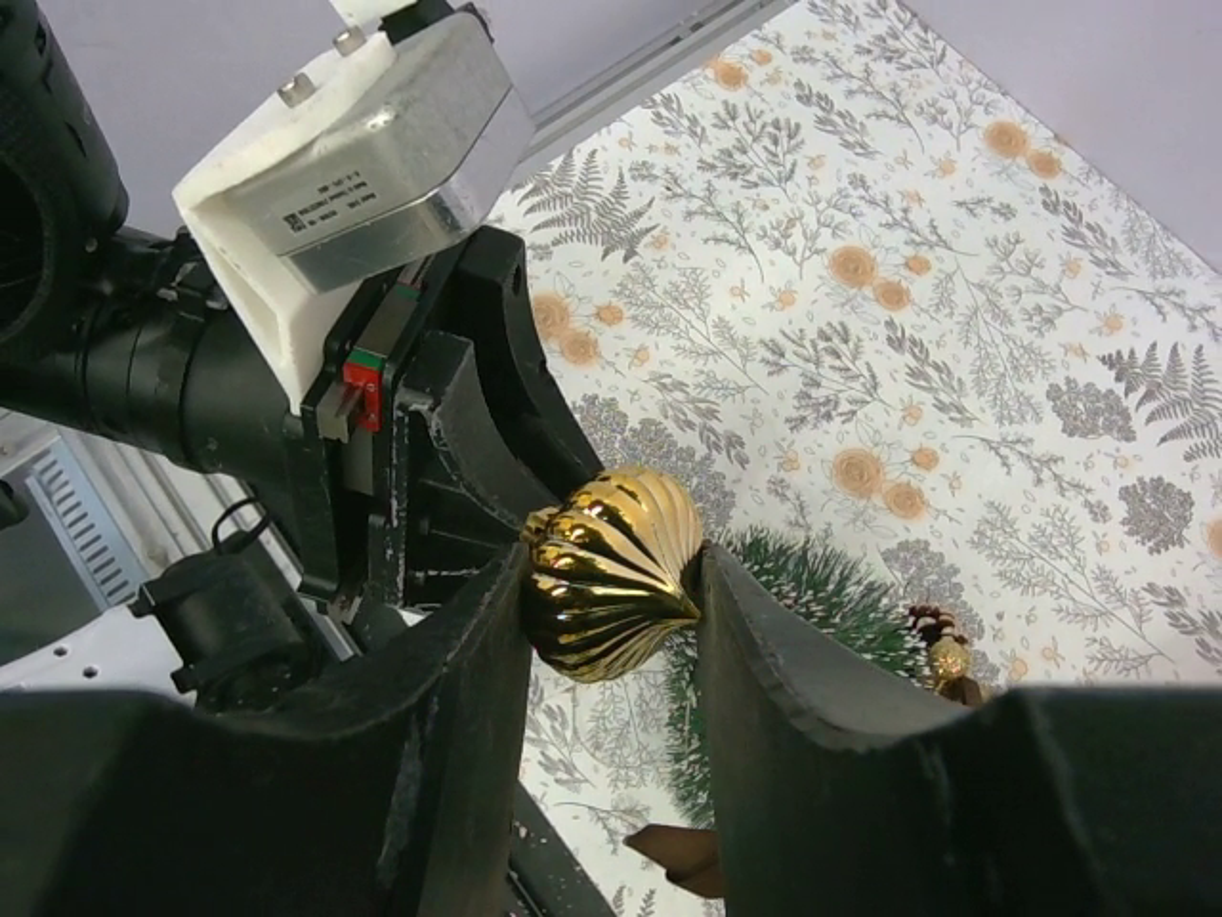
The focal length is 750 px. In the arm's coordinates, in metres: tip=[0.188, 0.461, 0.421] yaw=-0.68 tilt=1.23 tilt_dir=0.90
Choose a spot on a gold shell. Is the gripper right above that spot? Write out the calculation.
Gold shell: at (604, 597)
Spot straight below the gripper: (609, 564)
Offset right in the picture ≈ -0.001 m
Offset up in the picture ≈ -0.008 m
Picture right, in the arm's axes = (cos(yaw), sin(yaw)) = (cos(-0.68), sin(-0.68)) = (0.778, -0.629)
Picture up, in the arm's axes = (-sin(yaw), cos(yaw)) = (0.629, 0.778)
Move = offset right × picture right + offset up × picture up = -0.001 × (0.778, -0.629) + (-0.008) × (0.629, 0.778) = (-0.006, -0.006) m
Goal = tip + move = (0.188, 0.461) + (-0.006, -0.006) = (0.182, 0.455) m
Distance to move = √((-0.006)² + (-0.006)²) = 0.008 m
Lined up (within 0.02 m)? 0.008 < 0.02, so yes
